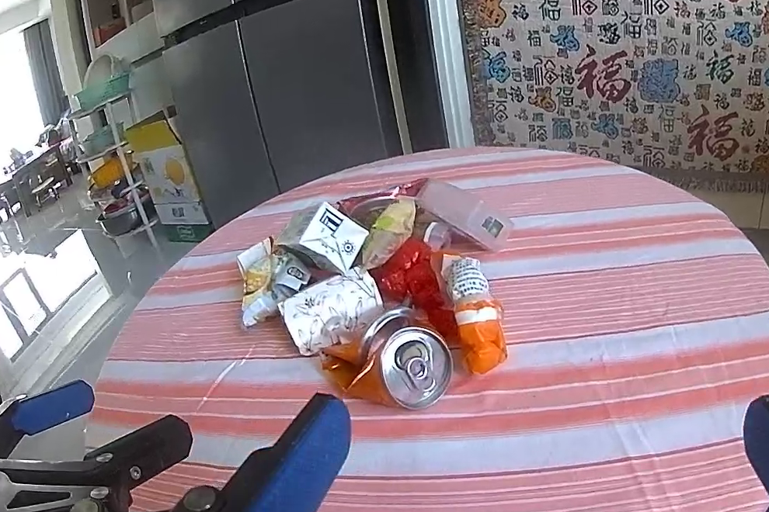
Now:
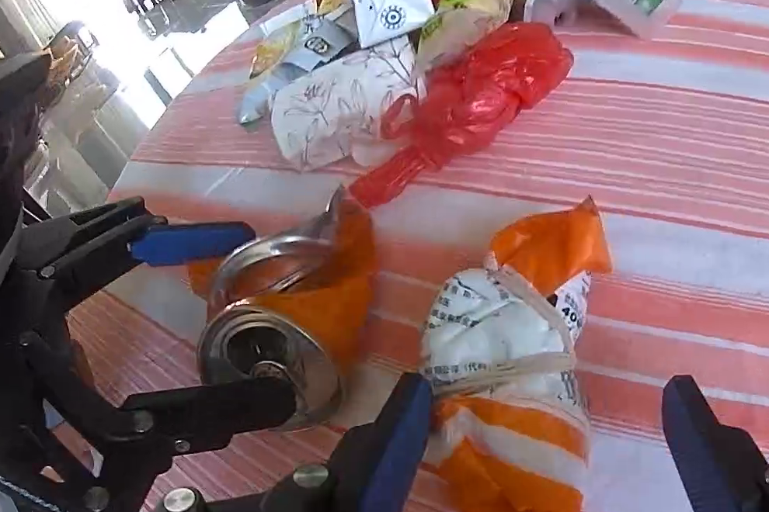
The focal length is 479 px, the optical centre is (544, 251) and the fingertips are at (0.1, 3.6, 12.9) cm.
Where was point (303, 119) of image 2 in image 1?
[307, 320]
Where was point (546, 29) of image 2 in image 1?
[443, 253]
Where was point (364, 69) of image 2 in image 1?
[342, 287]
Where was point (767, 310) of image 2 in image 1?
[598, 365]
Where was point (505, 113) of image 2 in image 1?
[429, 299]
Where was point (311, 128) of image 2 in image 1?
[313, 325]
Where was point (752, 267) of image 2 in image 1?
[585, 350]
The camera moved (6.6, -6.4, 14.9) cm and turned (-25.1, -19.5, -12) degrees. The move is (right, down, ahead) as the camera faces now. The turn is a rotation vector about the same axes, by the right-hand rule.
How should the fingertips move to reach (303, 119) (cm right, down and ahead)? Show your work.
Match in image 1: (307, 320)
Lens distortion: noticeable, but triangulation still works here
With the camera's turn undone = (307, 320) rotated by (25.1, 19.5, 12) degrees = (494, 76)
Shift in x = 494 − 303 = 191 px
Pixels from centre = 494 − 544 = -50 px
Depth = (focal length × move right − pixels from centre × move ahead) ÷ shift = (479 × 6.6 − (-50) × 14.9) ÷ 191 = (3161.4 − (-745)) ÷ 191 = 3906.4 ÷ 191 = 20.5 cm
Right of the camera ≈ -11.8 cm
Down from the camera ≈ -6.4 cm
From the fingertips = (right, down, depth) − fingertips = (-11.8, -6.4, 20.5) − (0.1, 3.6, 12.9) = (-11.9, -10.0, 7.6) cm
Between the fingers? no
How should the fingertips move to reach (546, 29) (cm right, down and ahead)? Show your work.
Match in image 1: (443, 253)
Lens distortion: noticeable, but triangulation still works here
With the camera's turn undone = (443, 253) rotated by (25.1, 19.5, 12) degrees = (634, 24)
Shift in x = 634 − 546 = 88 px
Pixels from centre = 634 − 544 = 90 px
Depth = (focal length × move right − pixels from centre × move ahead) ÷ shift = (479 × 6.6 − 90 × 14.9) ÷ 88 = (3161.4 − 1341) ÷ 88 = 1820.4 ÷ 88 = 20.7 cm
Right of the camera ≈ 0.1 cm
Down from the camera ≈ -10.4 cm
From the fingertips = (right, down, depth) − fingertips = (0.1, -10.4, 20.7) − (0.1, 3.6, 12.9) = (0.0, -14.0, 7.8) cm
Between the fingers? no
